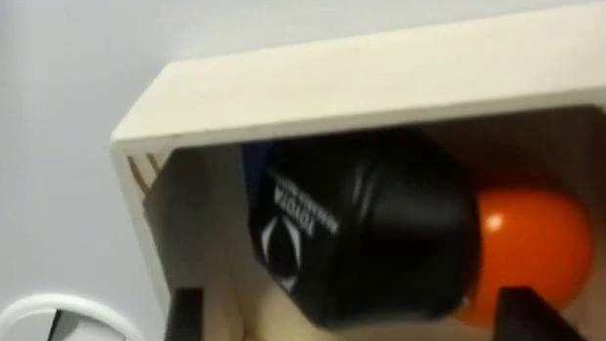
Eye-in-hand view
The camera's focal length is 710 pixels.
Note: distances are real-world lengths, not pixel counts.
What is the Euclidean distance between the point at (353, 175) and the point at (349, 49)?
1.9 in
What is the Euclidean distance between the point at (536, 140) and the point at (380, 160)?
2.7 in
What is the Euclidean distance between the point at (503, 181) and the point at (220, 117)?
3.2 in
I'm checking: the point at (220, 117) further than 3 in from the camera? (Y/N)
Y
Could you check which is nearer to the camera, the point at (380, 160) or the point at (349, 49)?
The point at (380, 160)
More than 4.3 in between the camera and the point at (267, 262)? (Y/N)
Y
